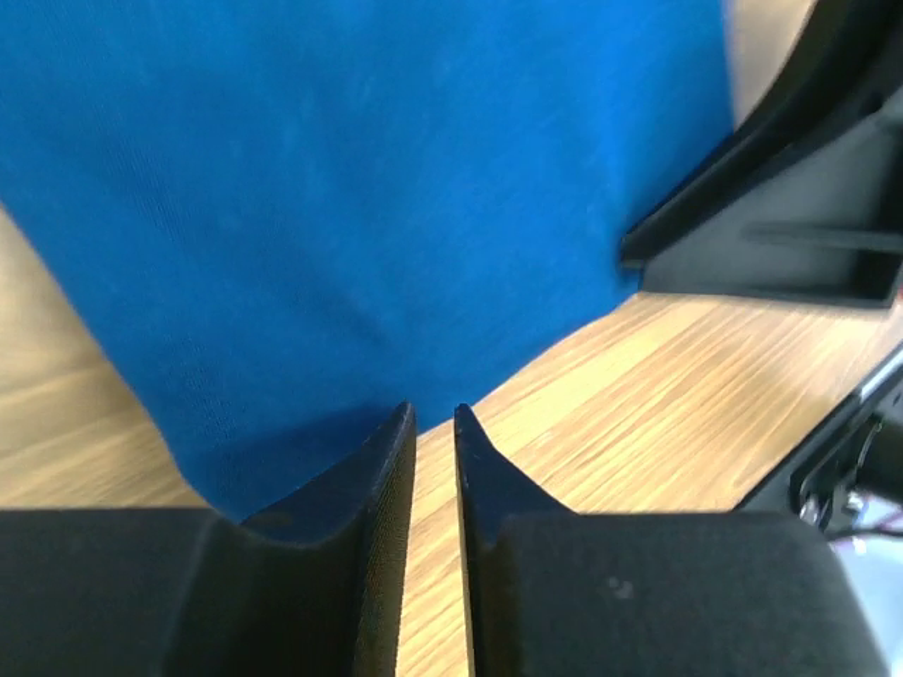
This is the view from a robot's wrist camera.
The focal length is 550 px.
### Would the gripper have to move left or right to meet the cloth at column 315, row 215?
Left

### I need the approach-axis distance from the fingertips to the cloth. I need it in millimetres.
36 mm

